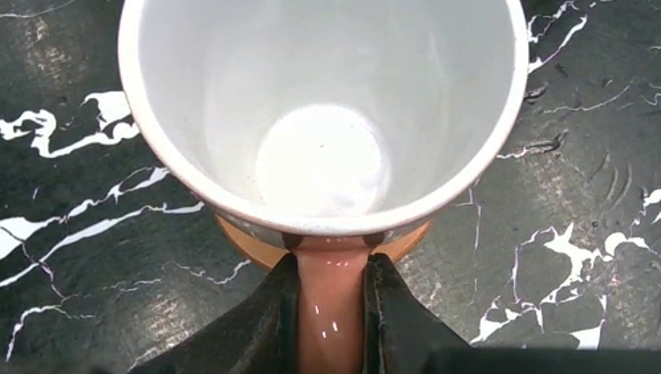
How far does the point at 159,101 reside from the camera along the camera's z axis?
0.114 meters

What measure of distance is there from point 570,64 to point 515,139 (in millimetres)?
42

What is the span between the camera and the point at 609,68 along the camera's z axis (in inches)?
9.23

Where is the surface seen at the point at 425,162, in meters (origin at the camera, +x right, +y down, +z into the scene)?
(0.024, -0.006, 0.142)

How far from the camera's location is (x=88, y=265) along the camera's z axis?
21.3 centimetres

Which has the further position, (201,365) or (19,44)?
(19,44)

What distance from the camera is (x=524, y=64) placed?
111 mm

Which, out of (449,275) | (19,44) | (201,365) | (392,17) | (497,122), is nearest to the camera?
(201,365)

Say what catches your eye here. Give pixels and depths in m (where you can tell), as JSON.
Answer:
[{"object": "orange-brown coaster", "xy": [252, 243]}, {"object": "reddish handle", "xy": [331, 325], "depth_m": 0.119}]

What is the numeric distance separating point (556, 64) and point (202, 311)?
17.2cm

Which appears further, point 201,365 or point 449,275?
point 449,275

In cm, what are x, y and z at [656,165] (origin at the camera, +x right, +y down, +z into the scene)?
(13.1, -0.9, 22.3)

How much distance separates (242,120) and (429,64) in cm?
5.1

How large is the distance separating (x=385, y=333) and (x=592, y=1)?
21.2 cm

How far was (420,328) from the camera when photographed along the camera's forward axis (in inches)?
3.64

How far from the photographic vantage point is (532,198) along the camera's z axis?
0.721 feet

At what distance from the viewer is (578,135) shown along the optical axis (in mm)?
226

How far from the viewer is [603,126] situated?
0.228 metres
